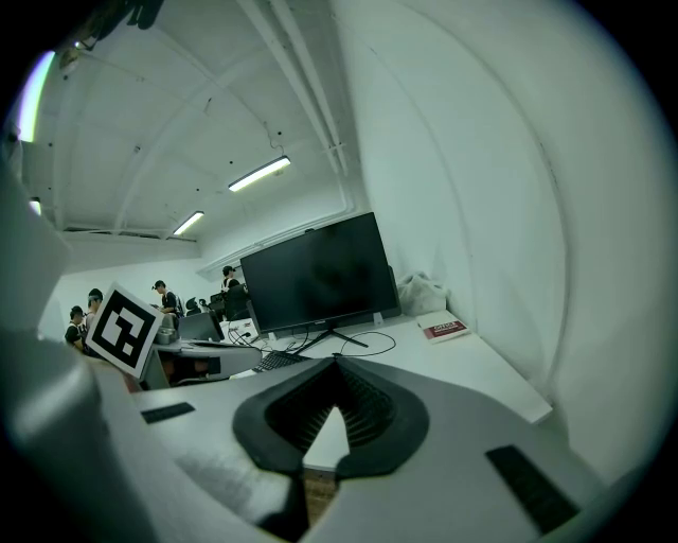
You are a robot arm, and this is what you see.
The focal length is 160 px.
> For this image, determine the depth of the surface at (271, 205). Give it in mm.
About 2990 millimeters.
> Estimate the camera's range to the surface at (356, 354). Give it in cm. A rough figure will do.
About 50 centimeters.
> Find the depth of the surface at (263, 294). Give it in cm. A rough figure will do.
About 62 centimeters.
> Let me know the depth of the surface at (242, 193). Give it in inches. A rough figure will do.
About 113 inches.
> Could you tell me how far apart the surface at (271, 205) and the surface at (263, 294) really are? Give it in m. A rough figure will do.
About 2.99 meters.
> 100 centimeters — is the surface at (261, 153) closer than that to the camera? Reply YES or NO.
NO.
